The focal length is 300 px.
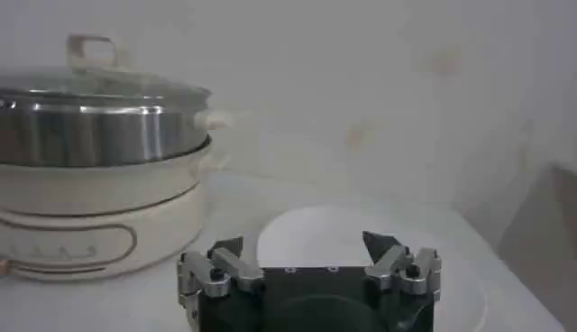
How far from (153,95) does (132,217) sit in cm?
14.6

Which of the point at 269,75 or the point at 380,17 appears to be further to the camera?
the point at 269,75

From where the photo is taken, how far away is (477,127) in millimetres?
643

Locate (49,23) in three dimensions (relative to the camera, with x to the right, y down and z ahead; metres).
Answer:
(-0.602, -0.366, 0.725)

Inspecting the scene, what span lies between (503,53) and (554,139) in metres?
0.22

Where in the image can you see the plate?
(361,230)

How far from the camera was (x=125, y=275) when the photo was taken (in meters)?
0.38

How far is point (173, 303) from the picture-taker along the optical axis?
34.4cm

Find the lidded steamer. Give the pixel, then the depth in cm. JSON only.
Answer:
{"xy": [99, 135], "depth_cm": 29.7}

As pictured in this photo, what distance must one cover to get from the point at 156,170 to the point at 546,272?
908 mm

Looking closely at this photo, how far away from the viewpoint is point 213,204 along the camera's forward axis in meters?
0.59

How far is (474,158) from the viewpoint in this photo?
2.176 feet

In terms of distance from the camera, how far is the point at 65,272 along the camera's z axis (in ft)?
1.12

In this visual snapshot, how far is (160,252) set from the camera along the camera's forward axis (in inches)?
15.45

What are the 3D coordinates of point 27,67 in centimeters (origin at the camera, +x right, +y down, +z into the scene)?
(-68.7, -26.9, 76.0)

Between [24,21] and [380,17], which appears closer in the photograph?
[380,17]

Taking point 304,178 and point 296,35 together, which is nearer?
point 296,35

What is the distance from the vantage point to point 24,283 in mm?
347

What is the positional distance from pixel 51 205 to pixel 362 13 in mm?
617
